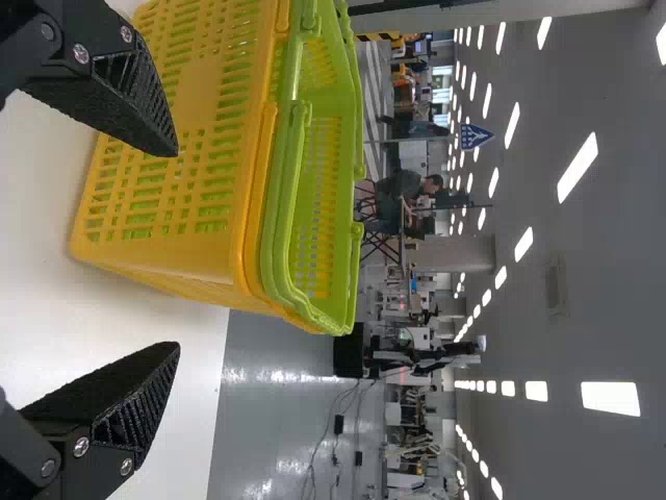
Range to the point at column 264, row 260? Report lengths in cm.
Approximately 26.1 cm
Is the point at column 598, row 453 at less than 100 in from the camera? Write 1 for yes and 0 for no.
0
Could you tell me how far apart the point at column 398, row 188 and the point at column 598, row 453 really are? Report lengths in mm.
Approximately 3470 mm
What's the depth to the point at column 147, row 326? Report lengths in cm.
Approximately 44.5 cm
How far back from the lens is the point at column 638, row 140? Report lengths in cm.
Approximately 330.5 cm
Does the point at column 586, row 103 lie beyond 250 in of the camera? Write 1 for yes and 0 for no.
0
